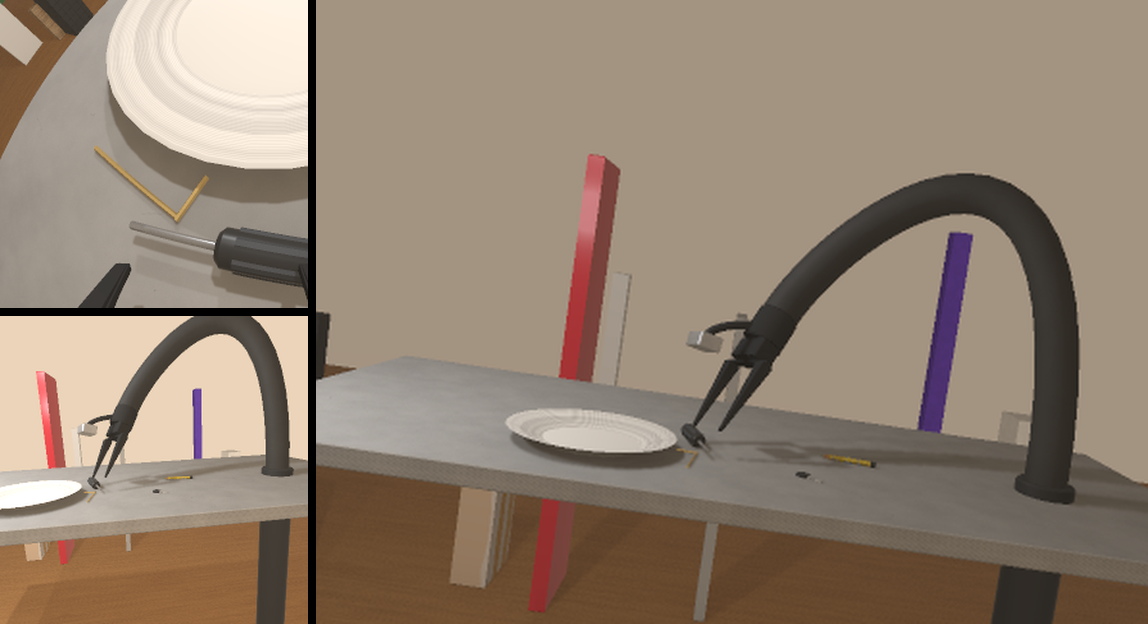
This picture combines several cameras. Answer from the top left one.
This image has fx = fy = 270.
Question: Does the hex key at column 152, row 195 appear closer to the camera than the screwdriver at column 276, row 256 in this picture? Yes or no?
Answer: No

Question: What distance separates the plate at column 271, row 55 from the camera? (in cm) Roughly is fine.
Answer: 16 cm

Question: Between the spot at column 85, row 164 and the hex key at column 152, row 195, what's the distance? (in cm) Roughly is fine.
Answer: 6 cm

Question: Looking at this photo, is the spot at column 85, row 164 farther from the camera than the spot at column 275, row 132? Yes or no?
Answer: Yes

